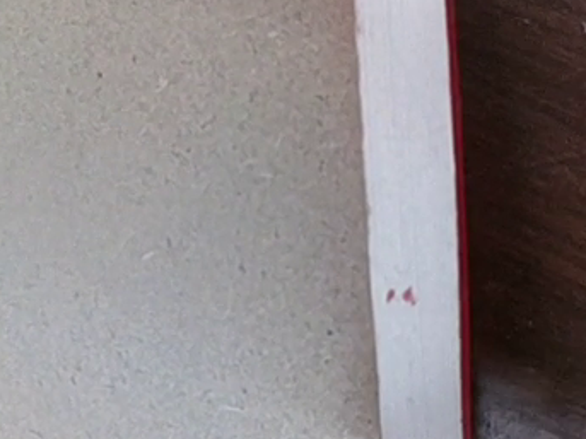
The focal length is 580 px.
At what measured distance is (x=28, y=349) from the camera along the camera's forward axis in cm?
15.2

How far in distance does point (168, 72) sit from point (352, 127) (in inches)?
1.77

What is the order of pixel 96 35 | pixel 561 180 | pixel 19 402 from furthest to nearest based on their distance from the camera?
pixel 19 402
pixel 96 35
pixel 561 180

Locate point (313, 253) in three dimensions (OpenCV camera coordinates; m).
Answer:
(0.004, 0.007, 0.121)

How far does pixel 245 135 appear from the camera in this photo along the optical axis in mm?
123

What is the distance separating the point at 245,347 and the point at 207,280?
0.67 inches

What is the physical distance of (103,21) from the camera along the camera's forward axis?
0.131 meters

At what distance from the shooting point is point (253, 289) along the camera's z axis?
0.126 metres

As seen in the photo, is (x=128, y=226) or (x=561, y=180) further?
(x=128, y=226)

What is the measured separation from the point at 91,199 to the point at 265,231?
0.047 m

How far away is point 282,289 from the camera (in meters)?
0.124

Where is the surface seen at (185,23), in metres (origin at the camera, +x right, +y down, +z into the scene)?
(-0.025, -0.044, 0.125)

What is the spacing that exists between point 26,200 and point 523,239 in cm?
12.2

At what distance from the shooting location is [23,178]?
14.4 centimetres

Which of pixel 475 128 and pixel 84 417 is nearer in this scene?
pixel 475 128

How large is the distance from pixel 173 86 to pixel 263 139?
0.025m

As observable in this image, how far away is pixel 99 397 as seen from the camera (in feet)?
0.476

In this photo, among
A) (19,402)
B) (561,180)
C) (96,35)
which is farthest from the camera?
(19,402)

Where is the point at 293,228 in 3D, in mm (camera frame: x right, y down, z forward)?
(0, 2, 122)

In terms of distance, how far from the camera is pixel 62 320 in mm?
145

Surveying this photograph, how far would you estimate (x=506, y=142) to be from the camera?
0.349 feet

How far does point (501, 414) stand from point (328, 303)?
44mm
